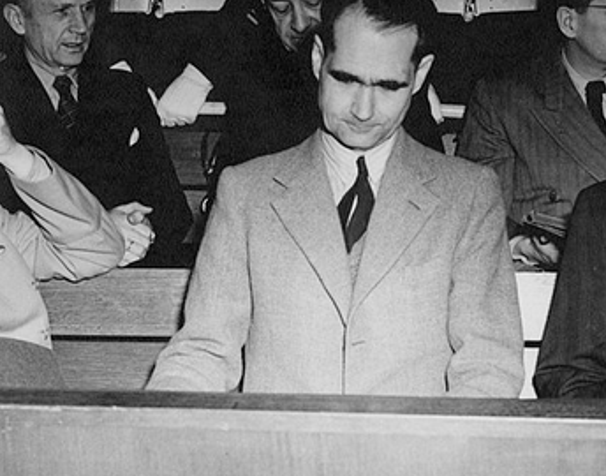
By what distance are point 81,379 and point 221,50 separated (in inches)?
53.2

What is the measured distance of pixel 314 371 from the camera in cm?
177

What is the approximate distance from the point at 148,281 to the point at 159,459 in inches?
36.1

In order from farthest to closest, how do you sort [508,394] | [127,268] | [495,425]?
1. [127,268]
2. [508,394]
3. [495,425]

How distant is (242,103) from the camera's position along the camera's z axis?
289cm

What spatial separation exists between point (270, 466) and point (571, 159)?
1.66 m

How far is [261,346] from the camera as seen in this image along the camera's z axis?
5.88ft

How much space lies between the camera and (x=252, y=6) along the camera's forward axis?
3.21m

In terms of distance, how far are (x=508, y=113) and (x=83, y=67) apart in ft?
3.47

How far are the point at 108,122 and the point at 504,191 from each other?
984mm

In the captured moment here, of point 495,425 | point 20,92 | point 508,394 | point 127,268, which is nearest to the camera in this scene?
point 495,425

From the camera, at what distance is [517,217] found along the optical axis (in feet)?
8.73

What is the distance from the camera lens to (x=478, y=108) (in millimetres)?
2798

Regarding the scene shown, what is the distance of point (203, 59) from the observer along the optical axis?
133 inches

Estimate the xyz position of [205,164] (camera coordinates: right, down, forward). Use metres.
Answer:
(-0.27, -0.20, 3.08)

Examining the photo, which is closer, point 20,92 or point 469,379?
point 469,379

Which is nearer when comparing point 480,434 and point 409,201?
point 480,434

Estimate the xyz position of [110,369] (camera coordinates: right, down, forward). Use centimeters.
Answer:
(-37, 25, 218)

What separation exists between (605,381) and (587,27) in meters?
1.23

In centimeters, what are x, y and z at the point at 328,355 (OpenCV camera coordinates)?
(4, 18, 177)

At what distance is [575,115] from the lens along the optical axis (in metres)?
2.71

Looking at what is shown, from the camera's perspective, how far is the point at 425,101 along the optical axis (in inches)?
107

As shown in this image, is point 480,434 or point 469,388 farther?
point 469,388
